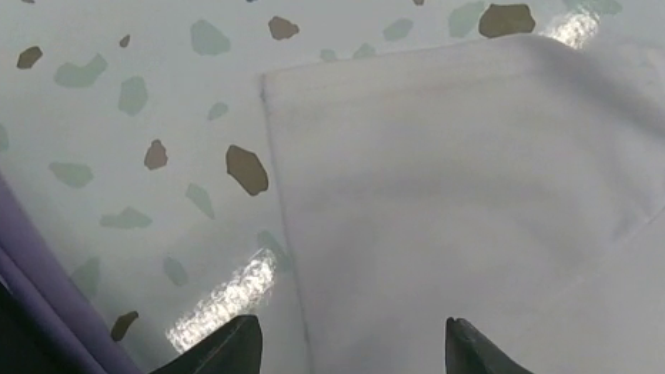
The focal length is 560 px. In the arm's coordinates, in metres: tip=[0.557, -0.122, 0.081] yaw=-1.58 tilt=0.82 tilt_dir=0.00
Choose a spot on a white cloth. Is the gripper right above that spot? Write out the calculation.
White cloth: at (507, 184)
Spot straight below the gripper: (357, 296)
Error right in the image ≈ 0.057 m
Error up in the image ≈ 0.043 m
Image right, in the arm's axes = (cos(yaw), sin(yaw)) = (cos(-1.58), sin(-1.58)) = (-0.009, -1.000)
Image up, in the arm's axes = (-sin(yaw), cos(yaw)) = (1.000, -0.009)
Move = error right × image right + error up × image up = 0.057 × (-0.009, -1.000) + 0.043 × (1.000, -0.009) = (0.042, -0.057) m
New position = tip + move = (0.557, -0.122) + (0.042, -0.057) = (0.599, -0.179) m
Distance to move = √(0.042² + (-0.057)²) = 0.071 m
Lined up (within 0.02 m)? 0.071 ≥ 0.02, so no
